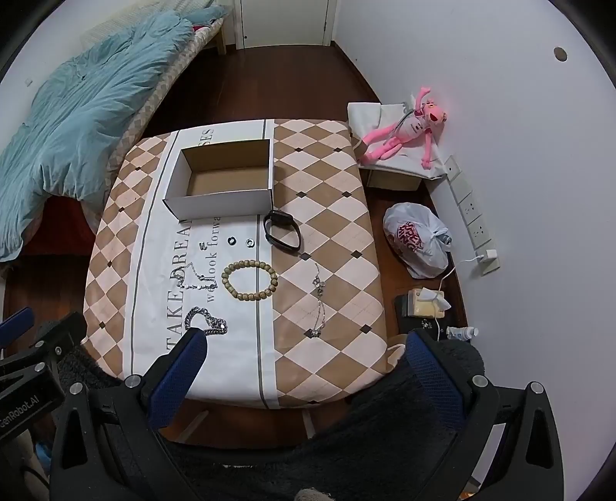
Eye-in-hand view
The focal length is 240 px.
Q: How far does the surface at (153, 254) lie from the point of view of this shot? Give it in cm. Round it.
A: Around 36 centimetres.
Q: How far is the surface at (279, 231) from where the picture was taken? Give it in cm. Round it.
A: I'd say 39 centimetres.
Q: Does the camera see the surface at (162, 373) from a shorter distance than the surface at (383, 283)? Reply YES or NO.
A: YES
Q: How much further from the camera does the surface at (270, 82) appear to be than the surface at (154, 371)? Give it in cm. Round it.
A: That's about 124 centimetres.
